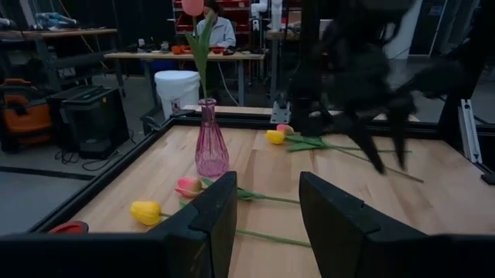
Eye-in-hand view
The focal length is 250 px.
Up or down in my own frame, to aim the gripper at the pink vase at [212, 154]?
down
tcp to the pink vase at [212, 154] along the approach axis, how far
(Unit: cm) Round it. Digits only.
35
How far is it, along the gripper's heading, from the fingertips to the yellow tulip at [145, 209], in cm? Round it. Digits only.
22
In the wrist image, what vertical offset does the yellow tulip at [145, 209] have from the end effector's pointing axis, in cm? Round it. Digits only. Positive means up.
-17
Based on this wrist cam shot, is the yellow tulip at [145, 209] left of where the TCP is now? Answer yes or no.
Yes
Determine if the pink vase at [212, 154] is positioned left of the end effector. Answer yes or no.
Yes
